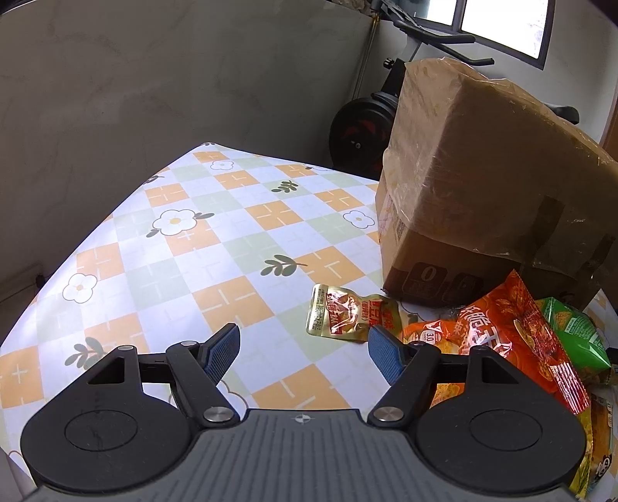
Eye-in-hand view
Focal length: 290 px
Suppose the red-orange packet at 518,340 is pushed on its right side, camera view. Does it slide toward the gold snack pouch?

Yes

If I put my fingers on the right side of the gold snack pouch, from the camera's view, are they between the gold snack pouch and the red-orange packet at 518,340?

Yes

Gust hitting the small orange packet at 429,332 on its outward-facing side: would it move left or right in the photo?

Left

